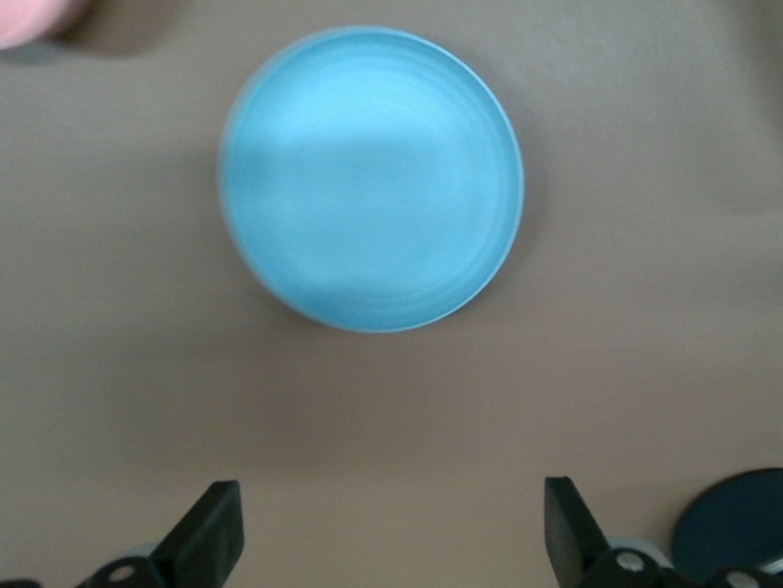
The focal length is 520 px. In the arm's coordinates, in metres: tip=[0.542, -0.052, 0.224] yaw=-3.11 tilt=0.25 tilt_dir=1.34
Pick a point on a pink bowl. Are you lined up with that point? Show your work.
Pink bowl: pixel (40, 5)
Spot straight below the gripper: (430, 269)
Offset right in the image: about -0.225 m
Offset up in the image: about 0.170 m
Image right, in the arm's axes = (cos(yaw), sin(yaw)) = (cos(-3.11), sin(-3.11)) = (-1.000, -0.032)
Image up, in the arm's axes = (-sin(yaw), cos(yaw)) = (0.032, -1.000)
Move = offset right * image right + offset up * image up = -0.225 * (-1.000, -0.032) + 0.170 * (0.032, -1.000) = (0.230, -0.163) m
New position = tip + move = (0.542, -0.052) + (0.230, -0.163) = (0.772, -0.215) m
Distance to move = sqrt(0.230^2 + (-0.163)^2) = 0.282 m
Lined up (within 0.02 m)? 0.282 >= 0.02, so no
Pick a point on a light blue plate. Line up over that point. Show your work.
Light blue plate: pixel (374, 165)
Spot straight below the gripper: (430, 269)
Offset right in the image: about -0.038 m
Offset up in the image: about 0.074 m
Image right, in the arm's axes = (cos(yaw), sin(yaw)) = (cos(-3.11), sin(-3.11)) = (-1.000, -0.032)
Image up, in the arm's axes = (-sin(yaw), cos(yaw)) = (0.032, -1.000)
Move = offset right * image right + offset up * image up = -0.038 * (-1.000, -0.032) + 0.074 * (0.032, -1.000) = (0.040, -0.073) m
New position = tip + move = (0.542, -0.052) + (0.040, -0.073) = (0.582, -0.125) m
Distance to move = sqrt(0.040^2 + (-0.073)^2) = 0.083 m
Lined up already (within 0.02 m)? 0.083 >= 0.02, so no
